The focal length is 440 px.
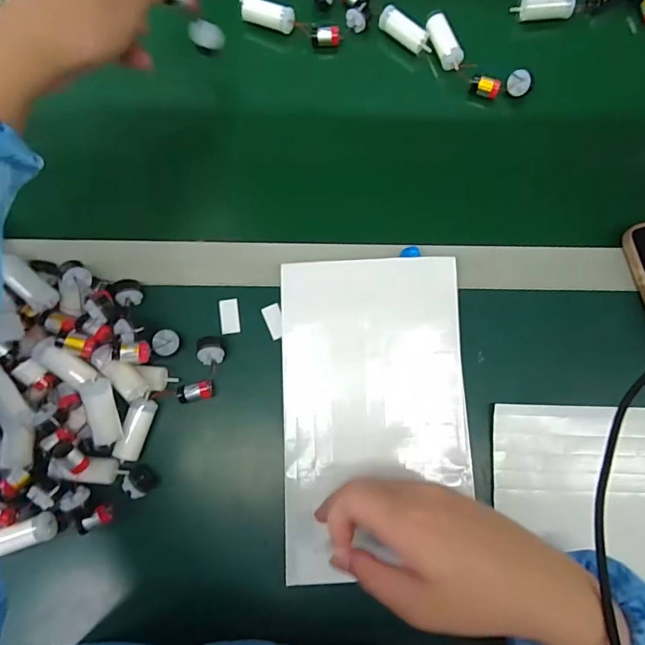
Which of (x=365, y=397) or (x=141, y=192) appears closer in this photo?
(x=365, y=397)

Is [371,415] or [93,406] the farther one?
[371,415]

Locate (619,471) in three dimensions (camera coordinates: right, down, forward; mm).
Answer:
(249, 126, 358)

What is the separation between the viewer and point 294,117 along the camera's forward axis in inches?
23.46

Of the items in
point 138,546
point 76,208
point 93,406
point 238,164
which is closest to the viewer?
point 93,406

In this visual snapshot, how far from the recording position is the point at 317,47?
0.46 metres

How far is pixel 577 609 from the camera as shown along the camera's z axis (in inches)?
9.24

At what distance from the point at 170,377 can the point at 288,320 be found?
0.11 m

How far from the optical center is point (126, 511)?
1.212 feet

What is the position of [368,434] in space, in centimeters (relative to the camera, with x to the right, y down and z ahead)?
(3.9, 9.6, 37.0)

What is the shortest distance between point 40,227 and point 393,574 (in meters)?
0.47

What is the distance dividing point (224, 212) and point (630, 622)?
58.9 cm

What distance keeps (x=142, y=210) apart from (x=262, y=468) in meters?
0.36

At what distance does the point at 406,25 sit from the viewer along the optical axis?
44.7 cm

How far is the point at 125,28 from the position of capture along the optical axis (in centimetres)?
32.8

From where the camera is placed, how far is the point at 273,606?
0.34 m

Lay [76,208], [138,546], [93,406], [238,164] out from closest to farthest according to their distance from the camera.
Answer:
1. [93,406]
2. [138,546]
3. [76,208]
4. [238,164]

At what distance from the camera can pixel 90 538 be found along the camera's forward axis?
14.16 inches

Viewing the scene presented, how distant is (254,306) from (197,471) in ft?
0.49

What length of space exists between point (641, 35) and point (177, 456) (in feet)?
2.07

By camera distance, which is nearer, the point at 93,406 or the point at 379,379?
the point at 93,406

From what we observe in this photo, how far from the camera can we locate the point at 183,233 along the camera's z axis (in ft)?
1.96

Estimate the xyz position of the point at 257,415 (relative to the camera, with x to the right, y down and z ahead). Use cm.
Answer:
(-5.5, 8.0, 37.4)
